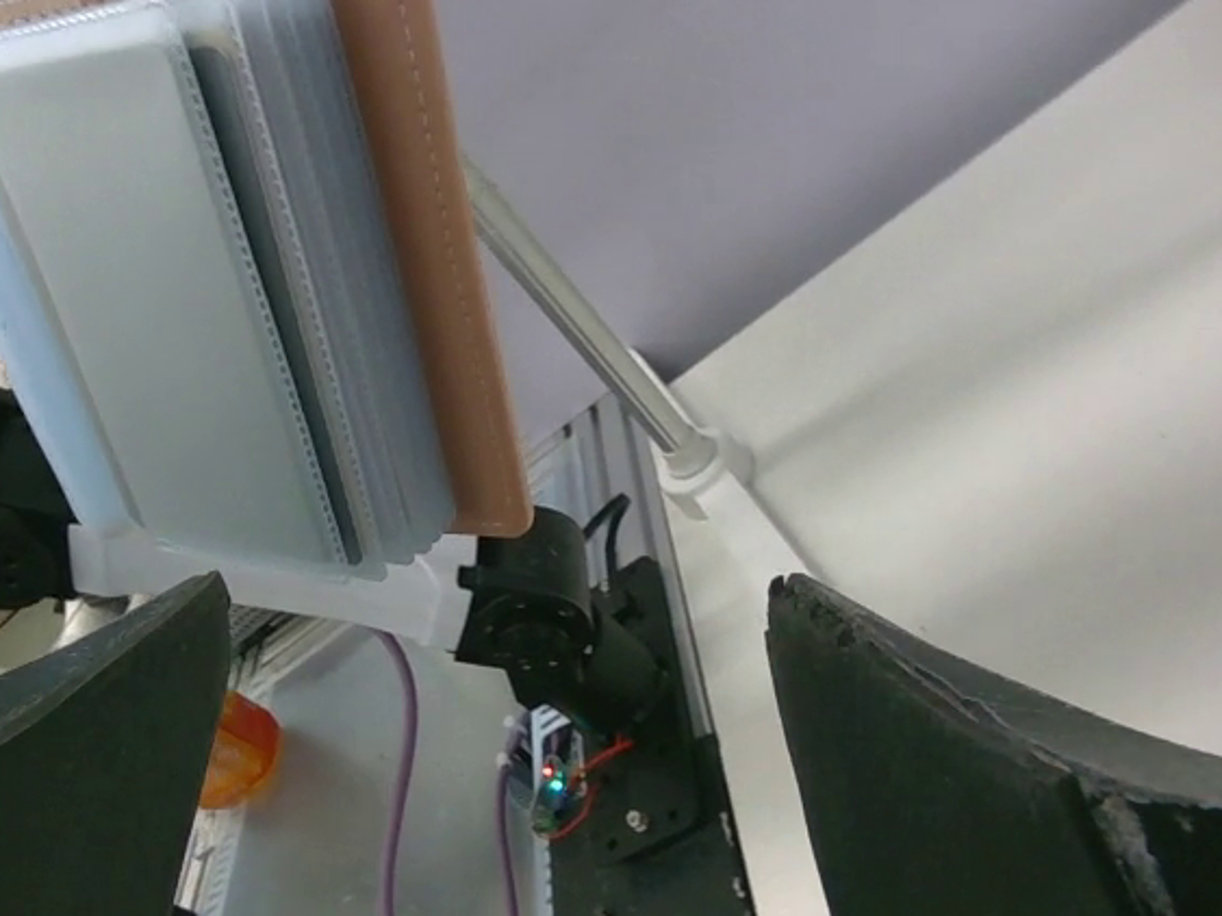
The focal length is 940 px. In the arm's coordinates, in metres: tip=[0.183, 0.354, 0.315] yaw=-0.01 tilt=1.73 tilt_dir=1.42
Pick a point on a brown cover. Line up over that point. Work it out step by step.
Brown cover: pixel (506, 513)
Going straight down, the gripper lands: below the image
Gap right in the image ≈ -0.007 m
Gap up in the image ≈ 0.034 m
Image right, in the arm's axes = (cos(yaw), sin(yaw)) = (cos(-0.01), sin(-0.01)) = (1.000, -0.010)
Image up, in the arm's axes = (-sin(yaw), cos(yaw)) = (0.010, 1.000)
Move = gap right × image right + gap up × image up = -0.007 × (1.000, -0.010) + 0.034 × (0.010, 1.000) = (-0.007, 0.034) m
New position = tip + move = (0.183, 0.354) + (-0.007, 0.034) = (0.176, 0.388) m
Distance to move = √((-0.007)² + 0.034²) = 0.035 m
Lined up before the move (within 0.02 m)? 0.035 ≥ 0.02, so no
